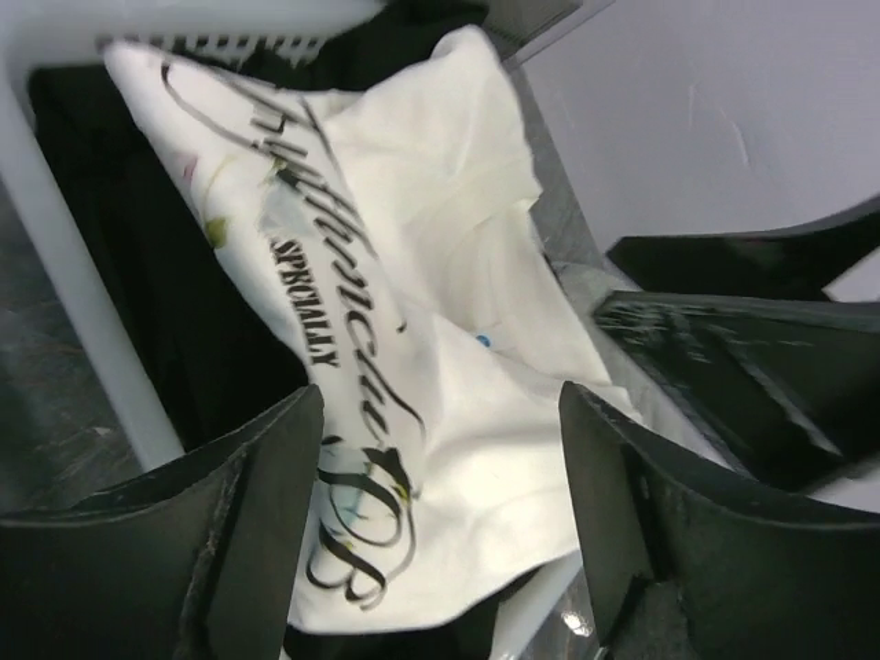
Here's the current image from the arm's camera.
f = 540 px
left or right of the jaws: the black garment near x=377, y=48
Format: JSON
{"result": "left"}
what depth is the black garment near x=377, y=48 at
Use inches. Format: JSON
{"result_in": 10.5}
